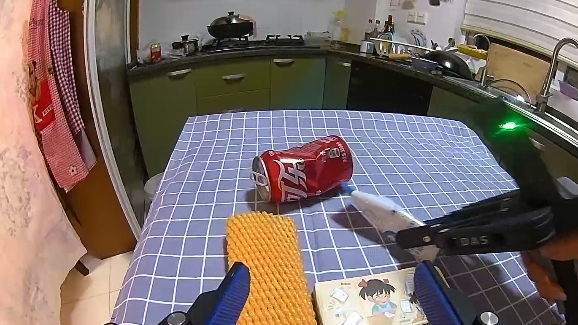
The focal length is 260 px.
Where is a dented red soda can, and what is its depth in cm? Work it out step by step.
Location: (304, 174)
Edges: (254, 183), (352, 159)
Size in the image = sqrt((352 - 254)**2 + (183 - 159)**2) = 101 px
True size ~ 11.8 cm
Distance from the camera = focal length * true size / size in the image = 260 * 11.8 / 101 = 30.4 cm
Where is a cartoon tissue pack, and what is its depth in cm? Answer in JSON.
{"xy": [371, 313], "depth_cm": 18.0}
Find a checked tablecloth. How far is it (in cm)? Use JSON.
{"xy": [374, 134], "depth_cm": 49.9}
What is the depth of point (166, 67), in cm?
107.0
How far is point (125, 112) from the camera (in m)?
1.007
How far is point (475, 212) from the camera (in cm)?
21.7
